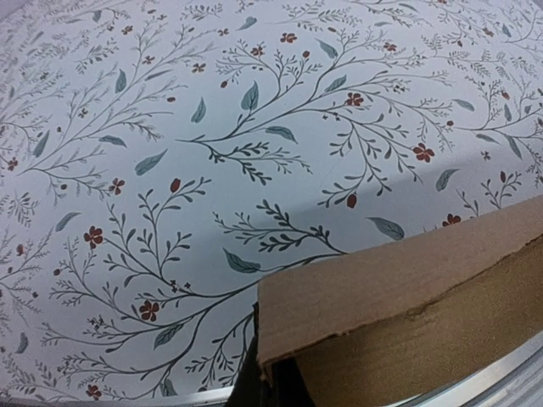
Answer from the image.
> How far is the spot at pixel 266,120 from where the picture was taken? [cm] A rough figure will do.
23 cm
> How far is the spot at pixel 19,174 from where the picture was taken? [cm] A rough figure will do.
23 cm
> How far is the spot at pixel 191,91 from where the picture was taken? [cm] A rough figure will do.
24 cm
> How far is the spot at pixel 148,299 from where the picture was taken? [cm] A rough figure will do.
19 cm
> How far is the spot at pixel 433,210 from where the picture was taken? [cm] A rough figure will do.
20 cm
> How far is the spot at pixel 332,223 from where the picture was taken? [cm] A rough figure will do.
20 cm
